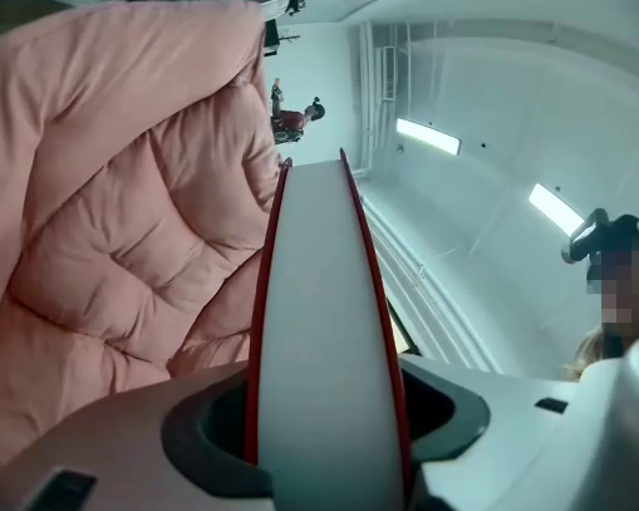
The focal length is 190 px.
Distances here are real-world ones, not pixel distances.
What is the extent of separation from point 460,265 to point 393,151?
2487 mm

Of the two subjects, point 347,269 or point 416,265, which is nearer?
point 347,269

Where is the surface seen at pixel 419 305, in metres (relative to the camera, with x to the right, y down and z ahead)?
(1.163, 0.582, 1.999)

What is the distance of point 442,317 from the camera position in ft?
5.395

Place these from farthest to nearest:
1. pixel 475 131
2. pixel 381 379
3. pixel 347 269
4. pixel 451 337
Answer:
1. pixel 475 131
2. pixel 451 337
3. pixel 347 269
4. pixel 381 379

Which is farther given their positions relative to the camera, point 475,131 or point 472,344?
point 475,131

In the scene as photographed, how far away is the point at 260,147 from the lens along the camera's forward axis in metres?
0.296

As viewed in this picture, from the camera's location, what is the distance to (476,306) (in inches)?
70.67

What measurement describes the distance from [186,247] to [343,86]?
377.9 centimetres

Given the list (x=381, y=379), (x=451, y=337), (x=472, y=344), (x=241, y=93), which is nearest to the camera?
(x=381, y=379)

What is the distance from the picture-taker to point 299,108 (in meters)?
2.731

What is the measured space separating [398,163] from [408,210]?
101.7 centimetres

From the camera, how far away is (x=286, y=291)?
103mm

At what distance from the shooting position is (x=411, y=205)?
316.4 cm

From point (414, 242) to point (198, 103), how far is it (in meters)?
2.795

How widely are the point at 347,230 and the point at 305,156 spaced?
378.9 centimetres

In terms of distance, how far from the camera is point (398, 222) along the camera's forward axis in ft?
9.363

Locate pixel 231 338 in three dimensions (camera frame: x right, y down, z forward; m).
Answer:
(-0.200, 0.188, 0.388)

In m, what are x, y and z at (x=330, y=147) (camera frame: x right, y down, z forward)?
(0.214, -2.116, 3.421)

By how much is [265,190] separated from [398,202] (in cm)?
336.9

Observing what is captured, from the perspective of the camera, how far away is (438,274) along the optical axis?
2.150m

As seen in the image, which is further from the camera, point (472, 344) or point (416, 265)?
point (416, 265)

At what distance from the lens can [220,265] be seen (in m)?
0.387
